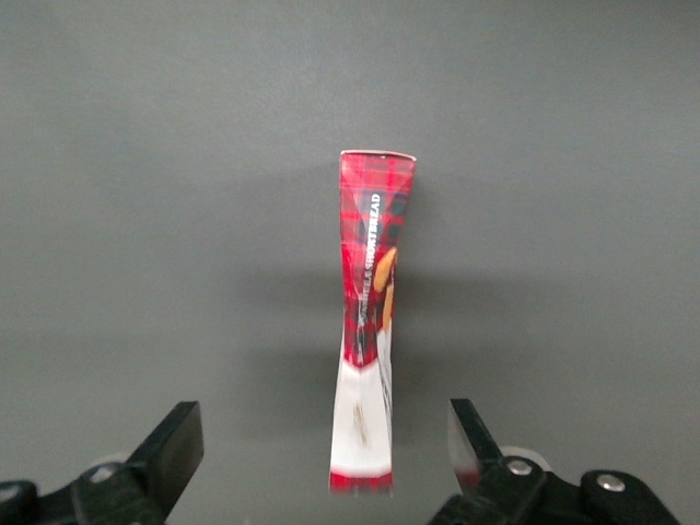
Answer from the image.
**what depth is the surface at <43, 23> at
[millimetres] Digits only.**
312

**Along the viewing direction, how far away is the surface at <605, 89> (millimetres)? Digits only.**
316

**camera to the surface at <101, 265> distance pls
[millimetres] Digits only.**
344

